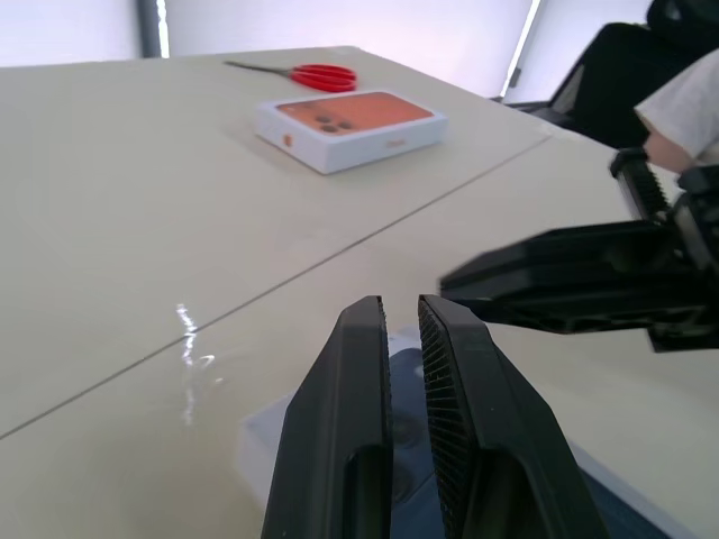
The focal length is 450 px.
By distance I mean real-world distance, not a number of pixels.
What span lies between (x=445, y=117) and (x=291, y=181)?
191 millimetres

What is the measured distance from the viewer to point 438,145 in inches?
18.22

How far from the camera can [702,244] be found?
127 millimetres

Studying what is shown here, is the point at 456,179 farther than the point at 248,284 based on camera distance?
Yes

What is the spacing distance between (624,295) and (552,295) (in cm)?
2.3

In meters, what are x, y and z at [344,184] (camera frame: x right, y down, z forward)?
(-0.014, -0.071, 0.360)

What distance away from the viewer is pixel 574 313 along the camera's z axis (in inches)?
5.32

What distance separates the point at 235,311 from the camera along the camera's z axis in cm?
23.1

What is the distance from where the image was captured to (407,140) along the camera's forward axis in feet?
1.37

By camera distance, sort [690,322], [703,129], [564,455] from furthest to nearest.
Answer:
[703,129] > [690,322] > [564,455]

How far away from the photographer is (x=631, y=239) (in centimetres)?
13.9

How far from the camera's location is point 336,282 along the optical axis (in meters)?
0.26

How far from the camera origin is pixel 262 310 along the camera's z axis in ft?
0.77

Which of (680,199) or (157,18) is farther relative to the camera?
(157,18)

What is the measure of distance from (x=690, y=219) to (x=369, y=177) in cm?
27.0

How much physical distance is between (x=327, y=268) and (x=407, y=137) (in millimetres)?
203

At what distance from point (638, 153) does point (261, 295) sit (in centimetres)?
18.8

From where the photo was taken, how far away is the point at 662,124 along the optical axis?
0.82 m

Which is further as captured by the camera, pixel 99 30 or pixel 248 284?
pixel 99 30

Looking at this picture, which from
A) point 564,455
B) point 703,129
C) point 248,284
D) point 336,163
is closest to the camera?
point 564,455

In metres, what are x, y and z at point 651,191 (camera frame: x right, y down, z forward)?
(0.103, -0.028, 0.155)

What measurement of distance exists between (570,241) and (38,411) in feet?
0.68

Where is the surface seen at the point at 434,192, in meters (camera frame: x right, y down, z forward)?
(0.062, -0.068, 0.377)
